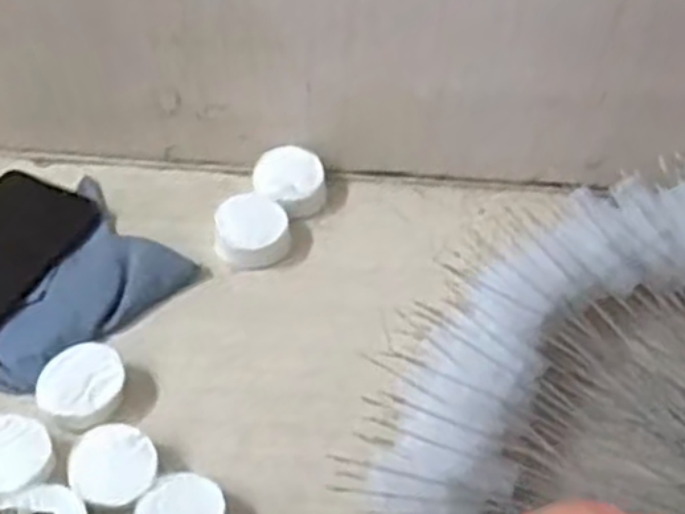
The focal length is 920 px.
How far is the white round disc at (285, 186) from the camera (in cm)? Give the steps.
Edge pixels: (251, 182), (326, 182)
Actual size ≈ 5.2 cm
Size in the image = 326 - 251 = 75 px
Distance from the camera = focal length · actual size / size in the image = 920 · 5.2 / 75 = 63.8 cm
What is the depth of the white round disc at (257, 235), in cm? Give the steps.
Edge pixels: (252, 191), (252, 270)
Actual size ≈ 5.3 cm
Size in the image = 270 - 191 = 79 px
Distance from the camera = focal length · actual size / size in the image = 920 · 5.3 / 79 = 61.7 cm
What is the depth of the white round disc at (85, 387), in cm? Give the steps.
Edge pixels: (35, 387), (124, 387)
Actual size ≈ 5.2 cm
Size in the image = 124 - 35 = 89 px
Distance from the camera = focal length · actual size / size in the image = 920 · 5.2 / 89 = 53.8 cm
